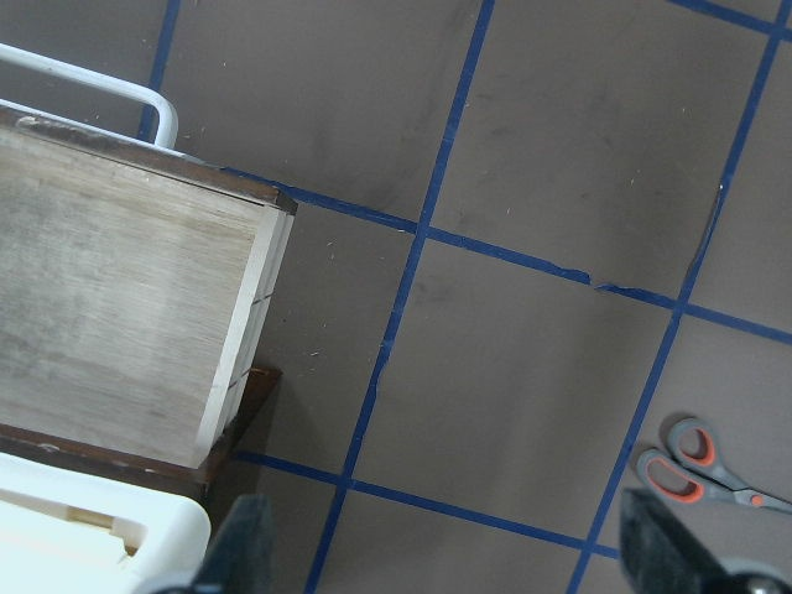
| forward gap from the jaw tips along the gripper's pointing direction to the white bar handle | 0.176 m |
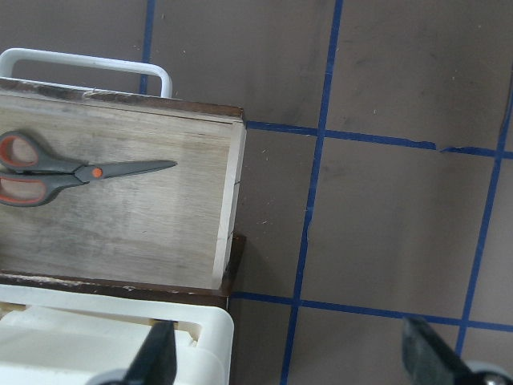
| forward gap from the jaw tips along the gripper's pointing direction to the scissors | 0.224 m |
